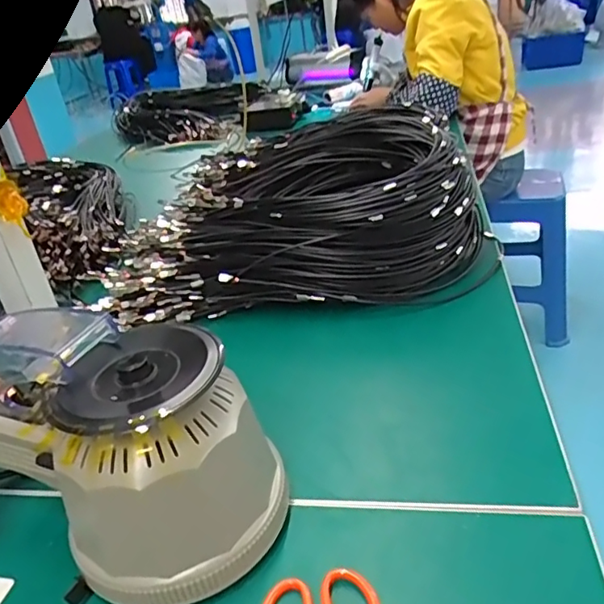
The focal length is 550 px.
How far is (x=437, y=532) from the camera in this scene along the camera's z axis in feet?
1.291

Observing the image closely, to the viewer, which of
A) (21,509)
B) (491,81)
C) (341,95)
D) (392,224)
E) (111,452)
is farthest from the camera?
(341,95)

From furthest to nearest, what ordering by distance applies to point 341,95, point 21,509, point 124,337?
point 341,95, point 21,509, point 124,337

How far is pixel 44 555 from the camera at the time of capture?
16.59 inches

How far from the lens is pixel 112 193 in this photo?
3.538 ft

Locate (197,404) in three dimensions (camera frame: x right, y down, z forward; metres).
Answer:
(-0.068, 0.067, 0.360)

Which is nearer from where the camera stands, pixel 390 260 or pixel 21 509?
pixel 21 509

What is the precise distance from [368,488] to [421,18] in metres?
1.308

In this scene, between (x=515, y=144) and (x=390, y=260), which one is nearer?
(x=390, y=260)

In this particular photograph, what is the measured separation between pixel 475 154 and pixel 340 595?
1.465 m

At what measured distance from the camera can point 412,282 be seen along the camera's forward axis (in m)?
0.675

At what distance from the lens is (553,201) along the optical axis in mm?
1636

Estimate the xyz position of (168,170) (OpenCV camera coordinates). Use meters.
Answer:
(-0.341, -0.335, 1.411)

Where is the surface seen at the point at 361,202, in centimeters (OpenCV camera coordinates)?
(7.1, -11.9, 65.8)

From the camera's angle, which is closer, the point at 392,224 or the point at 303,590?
the point at 303,590

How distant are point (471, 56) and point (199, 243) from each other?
112.5 cm

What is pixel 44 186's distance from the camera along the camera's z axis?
4.193 feet

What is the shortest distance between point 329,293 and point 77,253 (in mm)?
475

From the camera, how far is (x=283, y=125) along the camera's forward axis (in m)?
1.586

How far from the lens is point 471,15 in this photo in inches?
52.42

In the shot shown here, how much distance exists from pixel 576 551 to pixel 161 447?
0.915ft

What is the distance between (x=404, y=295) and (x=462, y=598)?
37.4 centimetres

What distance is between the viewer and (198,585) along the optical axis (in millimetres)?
361
